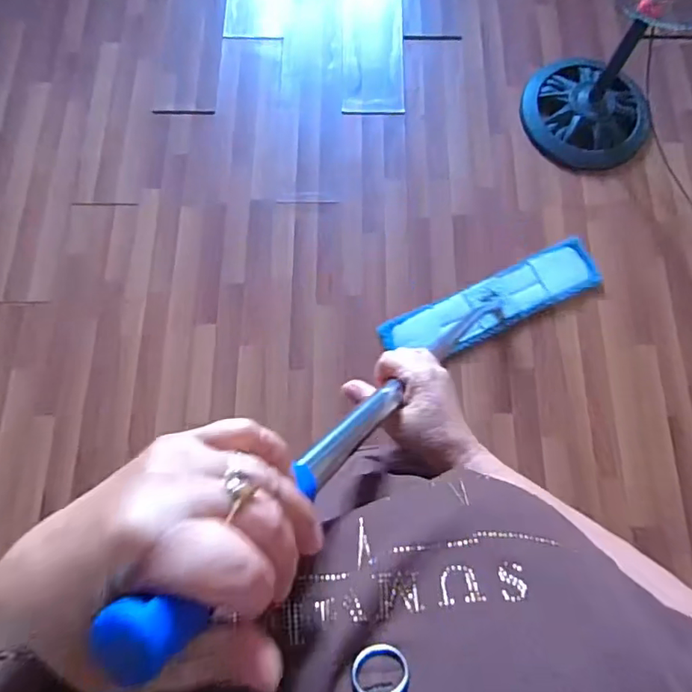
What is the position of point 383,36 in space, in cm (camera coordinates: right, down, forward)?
(12.1, -97.3, 150.5)

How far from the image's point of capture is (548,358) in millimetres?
1358

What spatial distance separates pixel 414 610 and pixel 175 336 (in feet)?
4.019

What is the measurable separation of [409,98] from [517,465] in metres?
1.062

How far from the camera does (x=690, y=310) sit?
1338 mm

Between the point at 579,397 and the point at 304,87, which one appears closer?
the point at 579,397

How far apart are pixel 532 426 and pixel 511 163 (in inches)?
29.13

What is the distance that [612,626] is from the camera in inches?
9.66

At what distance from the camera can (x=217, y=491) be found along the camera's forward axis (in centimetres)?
20.7

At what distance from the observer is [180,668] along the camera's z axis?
0.652ft

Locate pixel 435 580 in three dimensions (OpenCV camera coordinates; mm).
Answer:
(45, 111, 271)

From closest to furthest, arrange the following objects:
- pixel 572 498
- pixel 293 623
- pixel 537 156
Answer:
pixel 293 623 → pixel 572 498 → pixel 537 156

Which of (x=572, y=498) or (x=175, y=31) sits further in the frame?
(x=175, y=31)

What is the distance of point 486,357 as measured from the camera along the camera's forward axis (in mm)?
1363

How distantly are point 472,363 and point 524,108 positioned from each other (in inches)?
30.35

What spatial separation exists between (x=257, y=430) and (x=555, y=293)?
1260 mm

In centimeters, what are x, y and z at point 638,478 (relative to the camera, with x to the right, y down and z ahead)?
(71.1, 30.7, 129.2)

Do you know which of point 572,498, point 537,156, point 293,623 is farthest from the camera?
point 537,156

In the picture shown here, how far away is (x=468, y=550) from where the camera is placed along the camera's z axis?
0.282 m

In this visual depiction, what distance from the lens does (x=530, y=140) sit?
1.442 meters

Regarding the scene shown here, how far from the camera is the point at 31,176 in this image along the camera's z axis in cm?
144.4

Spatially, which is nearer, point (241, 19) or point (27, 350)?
point (27, 350)

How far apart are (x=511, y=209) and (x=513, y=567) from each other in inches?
51.83
